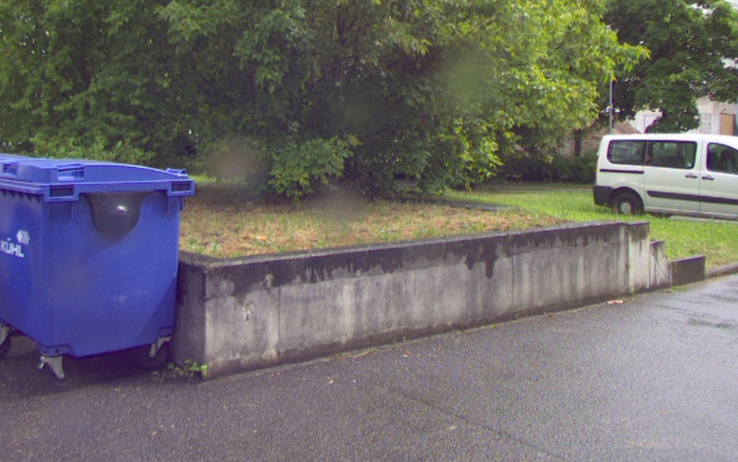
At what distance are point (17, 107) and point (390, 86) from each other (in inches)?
192

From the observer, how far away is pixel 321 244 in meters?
5.55

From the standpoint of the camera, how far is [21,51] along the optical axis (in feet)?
27.8

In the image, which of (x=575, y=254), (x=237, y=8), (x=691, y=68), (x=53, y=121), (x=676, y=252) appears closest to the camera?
(x=575, y=254)

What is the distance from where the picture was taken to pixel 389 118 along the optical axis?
9.44 m

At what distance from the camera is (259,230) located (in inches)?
251

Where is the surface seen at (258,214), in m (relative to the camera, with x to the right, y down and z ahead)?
(-1.16, -0.16, 7.55)

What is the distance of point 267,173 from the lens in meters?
8.28

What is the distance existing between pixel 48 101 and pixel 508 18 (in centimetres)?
614

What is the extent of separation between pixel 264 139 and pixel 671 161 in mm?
11754

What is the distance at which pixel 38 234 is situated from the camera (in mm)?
4129

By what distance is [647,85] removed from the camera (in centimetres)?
3178

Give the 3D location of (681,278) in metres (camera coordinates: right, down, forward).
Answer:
(3.57, 0.49, 9.34)

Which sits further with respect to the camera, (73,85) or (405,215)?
(73,85)

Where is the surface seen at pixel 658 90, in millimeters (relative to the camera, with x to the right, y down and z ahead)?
(11369, -5449, 30854)

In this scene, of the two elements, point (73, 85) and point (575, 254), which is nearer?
point (575, 254)

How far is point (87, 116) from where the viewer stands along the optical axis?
8.83 meters

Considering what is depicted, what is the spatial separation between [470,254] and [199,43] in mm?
4829

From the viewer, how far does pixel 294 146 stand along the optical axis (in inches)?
346

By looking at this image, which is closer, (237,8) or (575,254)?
(575,254)

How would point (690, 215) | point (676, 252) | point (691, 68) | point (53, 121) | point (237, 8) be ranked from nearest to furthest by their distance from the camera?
point (237, 8) < point (53, 121) < point (676, 252) < point (690, 215) < point (691, 68)

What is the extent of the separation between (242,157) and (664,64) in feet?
88.4

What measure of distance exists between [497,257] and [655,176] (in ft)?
38.3
